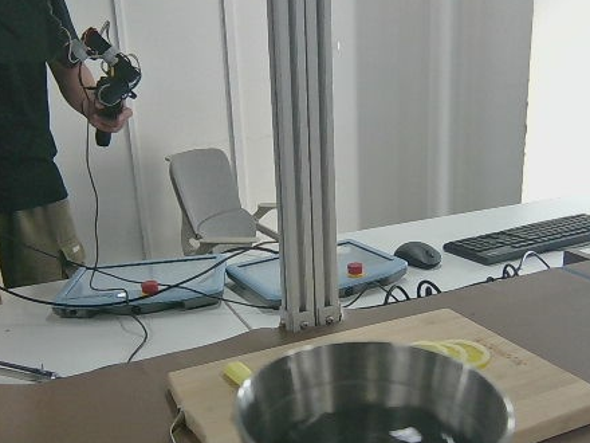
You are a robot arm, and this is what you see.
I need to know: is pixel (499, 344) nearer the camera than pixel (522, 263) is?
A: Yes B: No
A
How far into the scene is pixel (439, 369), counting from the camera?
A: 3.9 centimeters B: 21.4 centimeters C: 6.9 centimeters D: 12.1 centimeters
B
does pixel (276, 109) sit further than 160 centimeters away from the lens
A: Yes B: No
B
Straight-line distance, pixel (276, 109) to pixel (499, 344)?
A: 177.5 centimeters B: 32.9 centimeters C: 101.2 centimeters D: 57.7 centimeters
B
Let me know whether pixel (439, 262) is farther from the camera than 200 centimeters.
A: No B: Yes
A
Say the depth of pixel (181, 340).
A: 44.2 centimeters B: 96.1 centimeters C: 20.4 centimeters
B
